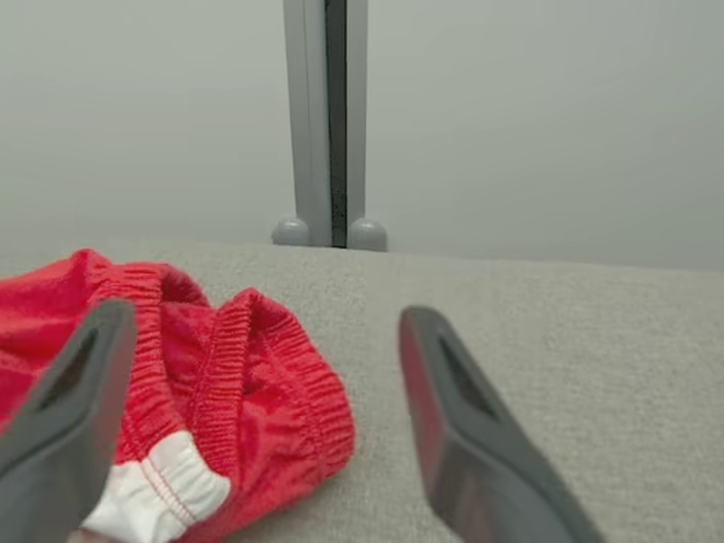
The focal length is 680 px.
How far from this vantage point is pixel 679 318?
32.4 cm

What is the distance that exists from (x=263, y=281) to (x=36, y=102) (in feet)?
1.467

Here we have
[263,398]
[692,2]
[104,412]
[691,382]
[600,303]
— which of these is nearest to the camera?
[104,412]

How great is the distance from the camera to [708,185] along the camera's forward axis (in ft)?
2.062

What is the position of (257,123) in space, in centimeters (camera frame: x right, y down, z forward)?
(-10.2, -14.3, 64.9)

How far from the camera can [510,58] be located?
1.965 feet

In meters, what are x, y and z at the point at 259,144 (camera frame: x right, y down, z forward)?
(-0.102, -0.125, 0.658)

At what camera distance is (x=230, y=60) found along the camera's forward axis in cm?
62.3

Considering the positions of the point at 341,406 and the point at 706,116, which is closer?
the point at 341,406

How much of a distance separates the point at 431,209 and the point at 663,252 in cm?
21.5

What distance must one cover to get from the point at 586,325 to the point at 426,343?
23.5 cm

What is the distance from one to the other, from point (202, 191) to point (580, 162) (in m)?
0.361

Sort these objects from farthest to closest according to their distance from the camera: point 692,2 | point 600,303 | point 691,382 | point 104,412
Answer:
1. point 692,2
2. point 600,303
3. point 691,382
4. point 104,412

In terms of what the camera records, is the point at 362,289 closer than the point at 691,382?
No

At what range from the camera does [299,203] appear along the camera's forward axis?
0.685m

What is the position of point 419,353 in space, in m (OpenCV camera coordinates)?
(0.008, 0.012, 0.098)

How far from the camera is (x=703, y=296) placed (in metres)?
0.348

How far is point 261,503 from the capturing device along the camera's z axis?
0.631 ft

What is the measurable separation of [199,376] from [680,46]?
20.58 inches

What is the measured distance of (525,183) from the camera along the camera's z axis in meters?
0.649

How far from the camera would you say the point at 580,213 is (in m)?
0.656

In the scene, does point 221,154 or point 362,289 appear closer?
point 362,289

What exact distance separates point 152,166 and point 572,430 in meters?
0.540
